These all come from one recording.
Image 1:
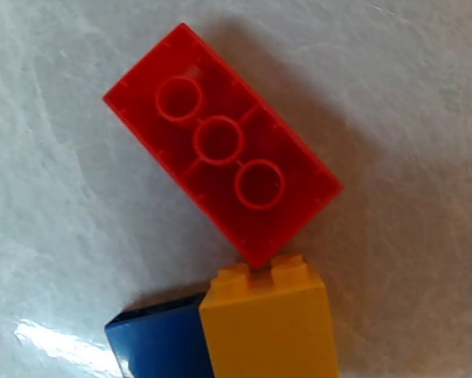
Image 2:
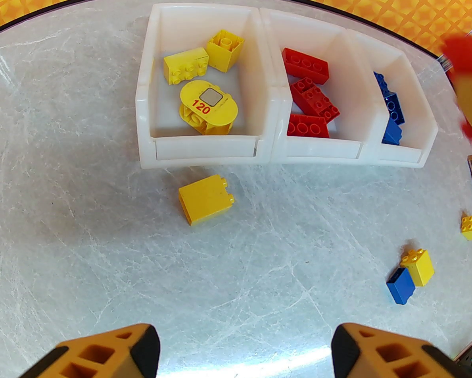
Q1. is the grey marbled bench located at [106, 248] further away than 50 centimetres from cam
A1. no

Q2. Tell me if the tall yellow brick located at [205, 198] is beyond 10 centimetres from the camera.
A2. yes

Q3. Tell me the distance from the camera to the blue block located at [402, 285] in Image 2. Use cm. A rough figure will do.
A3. 27

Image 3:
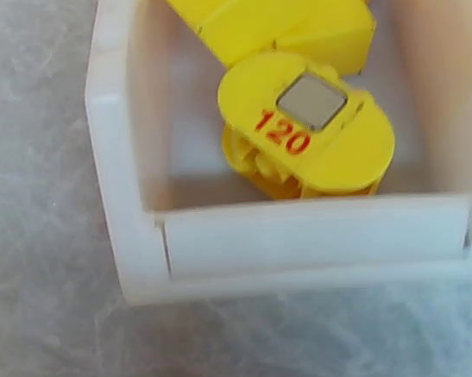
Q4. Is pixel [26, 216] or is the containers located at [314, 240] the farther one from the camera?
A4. pixel [26, 216]

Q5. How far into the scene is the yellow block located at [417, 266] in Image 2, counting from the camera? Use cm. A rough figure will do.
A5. 26

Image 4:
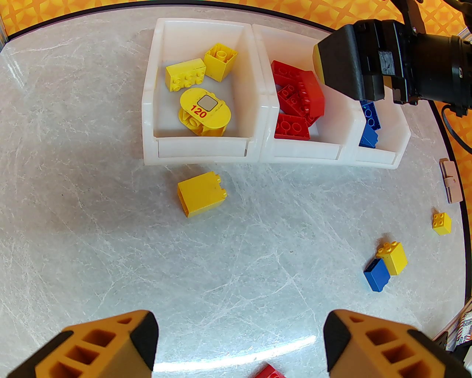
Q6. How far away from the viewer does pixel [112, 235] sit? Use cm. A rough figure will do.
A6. 24

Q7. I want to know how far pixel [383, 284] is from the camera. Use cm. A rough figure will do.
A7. 29

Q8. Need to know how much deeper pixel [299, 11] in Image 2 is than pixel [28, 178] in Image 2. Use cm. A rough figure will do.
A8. 16

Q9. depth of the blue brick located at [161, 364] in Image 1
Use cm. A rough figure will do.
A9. 12

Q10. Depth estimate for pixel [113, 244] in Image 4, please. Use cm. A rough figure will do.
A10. 24

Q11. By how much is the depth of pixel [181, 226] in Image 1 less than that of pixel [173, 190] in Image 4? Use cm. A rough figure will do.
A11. 13

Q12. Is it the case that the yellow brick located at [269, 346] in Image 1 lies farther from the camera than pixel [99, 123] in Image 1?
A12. no

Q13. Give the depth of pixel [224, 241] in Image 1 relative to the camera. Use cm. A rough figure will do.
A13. 13

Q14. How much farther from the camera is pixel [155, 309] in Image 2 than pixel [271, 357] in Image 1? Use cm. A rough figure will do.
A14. 13

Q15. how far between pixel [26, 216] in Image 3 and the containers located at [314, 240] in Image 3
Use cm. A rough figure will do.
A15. 12

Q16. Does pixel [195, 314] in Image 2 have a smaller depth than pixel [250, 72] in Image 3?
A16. no

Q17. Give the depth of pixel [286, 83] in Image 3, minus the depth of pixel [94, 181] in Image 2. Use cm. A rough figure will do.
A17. -5

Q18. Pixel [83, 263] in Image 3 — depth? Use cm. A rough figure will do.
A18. 21

